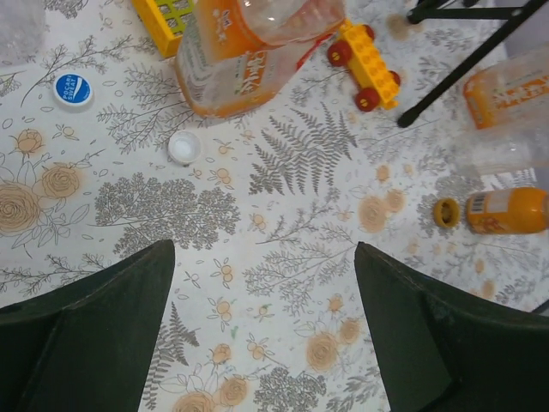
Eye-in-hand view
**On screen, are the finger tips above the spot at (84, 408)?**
Yes

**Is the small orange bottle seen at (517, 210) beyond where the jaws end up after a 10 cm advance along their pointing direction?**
Yes

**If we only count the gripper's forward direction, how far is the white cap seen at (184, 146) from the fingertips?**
17.1 cm

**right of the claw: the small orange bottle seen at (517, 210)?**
Yes

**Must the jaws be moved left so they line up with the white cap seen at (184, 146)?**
Yes

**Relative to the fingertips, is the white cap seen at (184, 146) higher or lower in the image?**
Higher

